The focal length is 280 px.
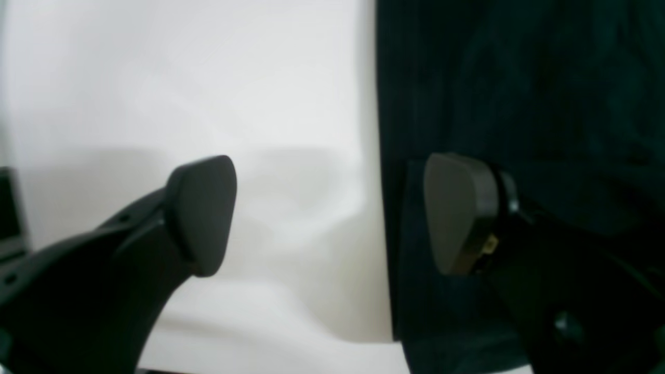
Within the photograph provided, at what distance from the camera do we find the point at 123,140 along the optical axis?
20.6 cm

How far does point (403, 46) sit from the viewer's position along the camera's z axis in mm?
153

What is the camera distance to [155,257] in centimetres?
6.8

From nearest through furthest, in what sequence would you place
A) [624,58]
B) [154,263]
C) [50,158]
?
[154,263] < [624,58] < [50,158]

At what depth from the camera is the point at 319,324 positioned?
0.192 meters

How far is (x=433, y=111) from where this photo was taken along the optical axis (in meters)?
0.157

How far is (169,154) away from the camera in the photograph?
0.199 m

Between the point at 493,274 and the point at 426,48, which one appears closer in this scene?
the point at 493,274

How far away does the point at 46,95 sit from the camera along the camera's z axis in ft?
0.694

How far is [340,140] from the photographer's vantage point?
170 millimetres

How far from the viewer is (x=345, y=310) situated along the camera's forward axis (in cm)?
18.6

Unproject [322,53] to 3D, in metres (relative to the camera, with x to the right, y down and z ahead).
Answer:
(-0.009, -0.080, 0.164)

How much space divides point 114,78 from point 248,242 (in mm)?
152

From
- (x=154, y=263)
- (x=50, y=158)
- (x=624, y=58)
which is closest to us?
(x=154, y=263)

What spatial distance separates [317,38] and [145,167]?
0.153 metres

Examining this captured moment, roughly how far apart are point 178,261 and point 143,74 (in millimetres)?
180

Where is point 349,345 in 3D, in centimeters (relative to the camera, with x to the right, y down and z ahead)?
(0.8, 10.4, 18.9)

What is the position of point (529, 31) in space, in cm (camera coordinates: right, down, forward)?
(9.8, -8.1, 14.3)

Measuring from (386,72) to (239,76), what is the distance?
0.301ft

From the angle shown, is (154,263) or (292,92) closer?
(154,263)

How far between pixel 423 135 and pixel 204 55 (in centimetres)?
14.7

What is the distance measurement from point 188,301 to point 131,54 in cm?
18.3
